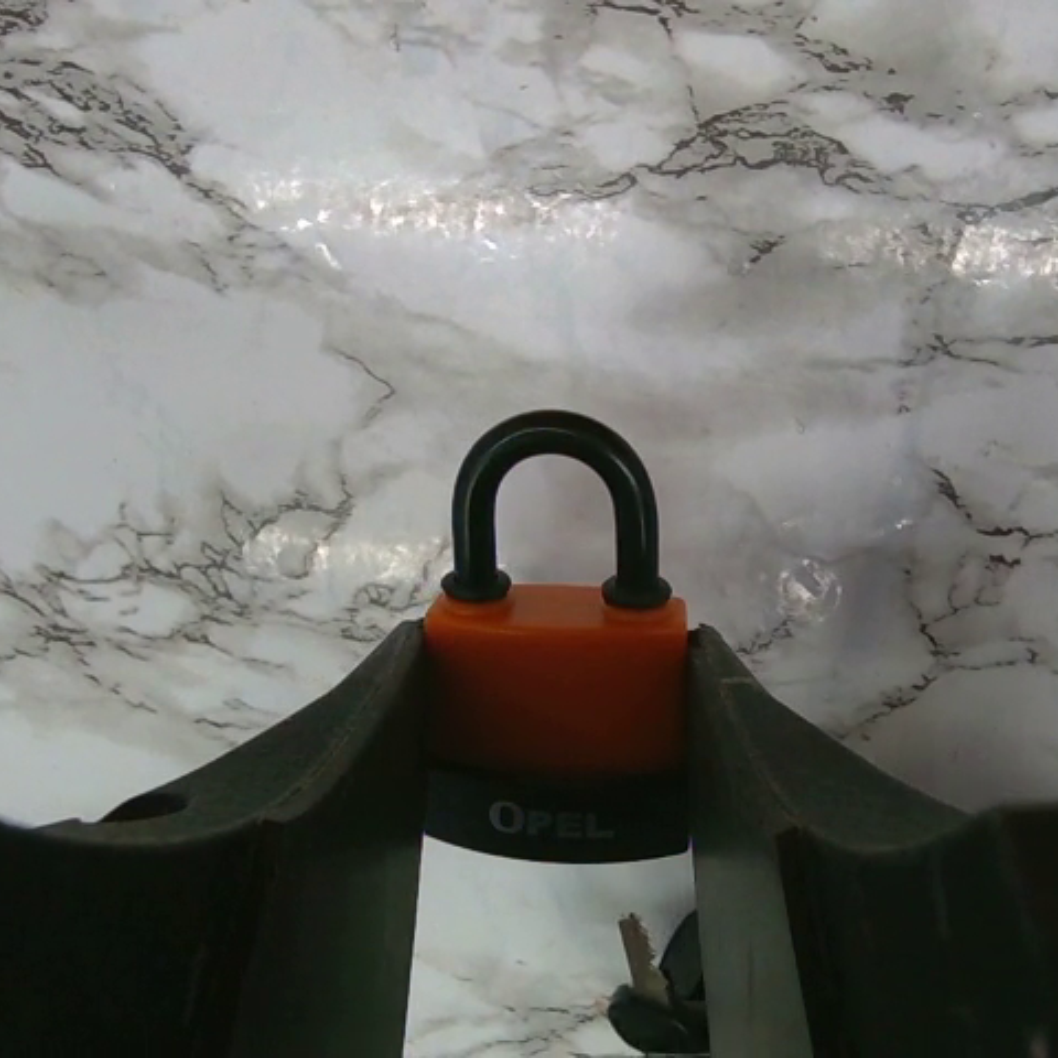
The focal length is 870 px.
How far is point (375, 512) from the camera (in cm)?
19.4
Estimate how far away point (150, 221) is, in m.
0.179
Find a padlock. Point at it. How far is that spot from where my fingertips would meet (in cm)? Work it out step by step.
Where the fingertips would meet: pixel (563, 648), depth ~ 14.9 cm
Padlock: pixel (558, 677), depth ~ 13.2 cm
Forward = object depth - fingertip depth = 13.2 - 14.9 = -1.7 cm
Right of the fingertips ~ 0.0 cm
Down from the fingertips ~ 0.2 cm
Distance = sqrt(forward**2 + right**2 + down**2) = sqrt((-1.7)**2 + 0.0**2 + 0.2**2) = 1.7 cm
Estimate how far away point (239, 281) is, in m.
0.181
